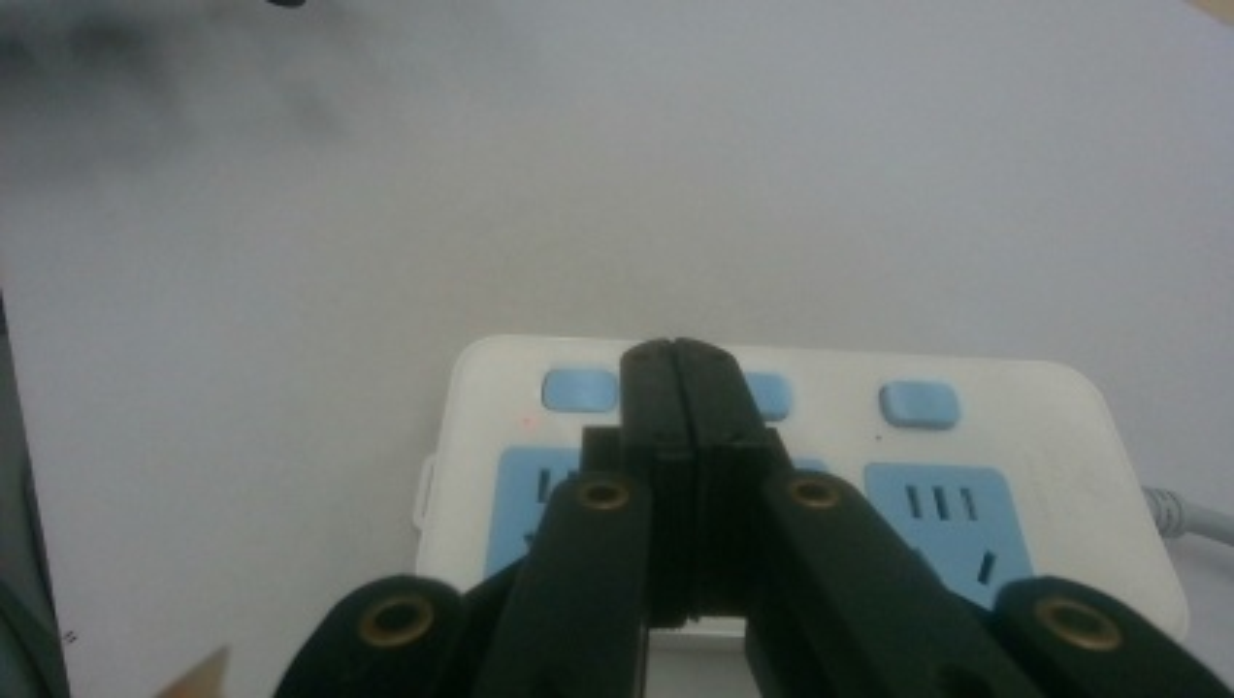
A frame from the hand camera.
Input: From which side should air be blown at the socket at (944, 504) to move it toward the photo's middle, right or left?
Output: Right.
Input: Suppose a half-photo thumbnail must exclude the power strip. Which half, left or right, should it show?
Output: Left.
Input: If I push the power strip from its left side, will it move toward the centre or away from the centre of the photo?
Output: Away from the centre.
